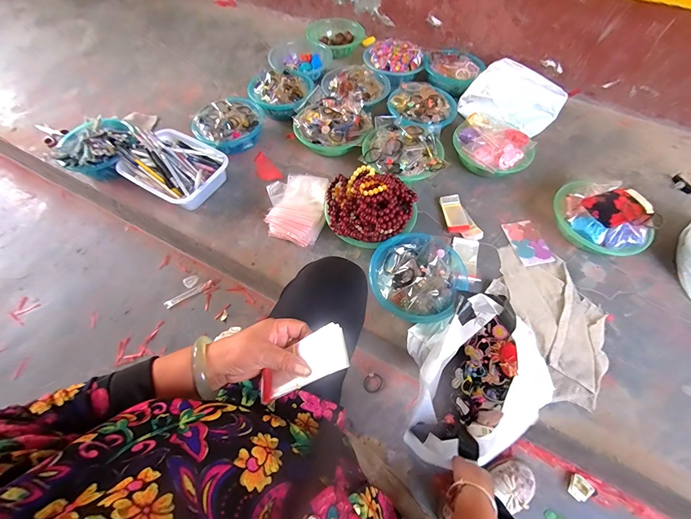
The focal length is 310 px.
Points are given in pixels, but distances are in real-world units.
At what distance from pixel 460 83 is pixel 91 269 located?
1455mm

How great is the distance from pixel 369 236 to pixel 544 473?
732 mm

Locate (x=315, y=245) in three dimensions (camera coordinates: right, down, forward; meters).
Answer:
(-0.083, -0.038, 0.854)

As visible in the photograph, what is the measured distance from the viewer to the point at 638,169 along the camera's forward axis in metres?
1.03

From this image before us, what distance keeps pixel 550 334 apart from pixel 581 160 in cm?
66.5

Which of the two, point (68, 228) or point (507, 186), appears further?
point (68, 228)

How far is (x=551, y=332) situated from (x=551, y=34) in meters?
1.08

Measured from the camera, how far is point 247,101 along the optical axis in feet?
3.43

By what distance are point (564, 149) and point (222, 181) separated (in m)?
1.14

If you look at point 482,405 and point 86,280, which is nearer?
point 482,405

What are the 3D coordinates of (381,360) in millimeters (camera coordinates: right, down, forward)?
(102, 284, 868)

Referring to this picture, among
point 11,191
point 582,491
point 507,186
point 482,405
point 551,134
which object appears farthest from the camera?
point 11,191

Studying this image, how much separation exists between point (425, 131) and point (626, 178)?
2.320 ft

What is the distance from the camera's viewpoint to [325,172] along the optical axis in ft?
3.26

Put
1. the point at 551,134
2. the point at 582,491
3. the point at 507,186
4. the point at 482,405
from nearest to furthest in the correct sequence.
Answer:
the point at 482,405 → the point at 582,491 → the point at 507,186 → the point at 551,134

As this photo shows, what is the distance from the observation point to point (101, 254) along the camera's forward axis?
1.09 metres

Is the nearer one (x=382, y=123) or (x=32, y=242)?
(x=382, y=123)

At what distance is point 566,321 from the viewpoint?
0.75 m

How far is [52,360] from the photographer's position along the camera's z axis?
925 mm

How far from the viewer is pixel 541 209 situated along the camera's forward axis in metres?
0.93

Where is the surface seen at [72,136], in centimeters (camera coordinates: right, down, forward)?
(-89.1, -40.0, 100.8)

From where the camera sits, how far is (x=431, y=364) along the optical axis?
53.9 centimetres

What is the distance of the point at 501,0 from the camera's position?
3.577 feet
